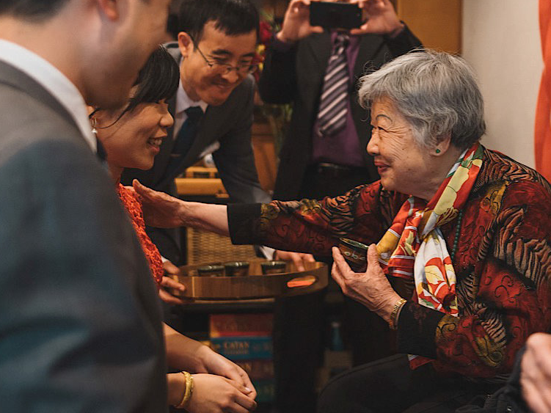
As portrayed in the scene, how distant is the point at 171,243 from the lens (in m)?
2.37

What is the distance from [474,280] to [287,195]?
52.3 inches

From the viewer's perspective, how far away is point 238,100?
254 cm

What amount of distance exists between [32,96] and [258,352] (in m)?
2.54

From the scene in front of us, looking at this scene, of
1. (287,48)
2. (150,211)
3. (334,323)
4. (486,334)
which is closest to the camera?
(486,334)

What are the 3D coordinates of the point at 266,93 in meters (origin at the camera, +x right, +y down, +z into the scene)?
(-0.03, -0.46, 2.82)

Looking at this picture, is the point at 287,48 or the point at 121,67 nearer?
the point at 121,67

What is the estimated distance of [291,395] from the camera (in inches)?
113

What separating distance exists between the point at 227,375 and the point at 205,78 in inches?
43.5

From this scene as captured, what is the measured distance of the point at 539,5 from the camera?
2.66 m

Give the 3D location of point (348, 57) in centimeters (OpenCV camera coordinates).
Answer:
(29, -59, 273)

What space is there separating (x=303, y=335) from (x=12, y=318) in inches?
87.6

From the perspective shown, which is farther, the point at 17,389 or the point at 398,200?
the point at 398,200

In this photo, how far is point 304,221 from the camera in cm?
204

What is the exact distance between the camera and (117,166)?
1.70m

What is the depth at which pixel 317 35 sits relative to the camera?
9.16 ft

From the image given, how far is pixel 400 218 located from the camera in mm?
1813

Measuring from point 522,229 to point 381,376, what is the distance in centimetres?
57

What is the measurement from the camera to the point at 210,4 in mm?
2214

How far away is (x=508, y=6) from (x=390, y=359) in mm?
1926

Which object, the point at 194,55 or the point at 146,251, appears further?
the point at 194,55

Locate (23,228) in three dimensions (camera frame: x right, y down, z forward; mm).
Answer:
(-237, 20, 702)

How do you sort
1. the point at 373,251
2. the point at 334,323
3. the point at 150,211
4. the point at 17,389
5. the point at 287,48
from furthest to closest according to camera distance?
1. the point at 334,323
2. the point at 287,48
3. the point at 150,211
4. the point at 373,251
5. the point at 17,389
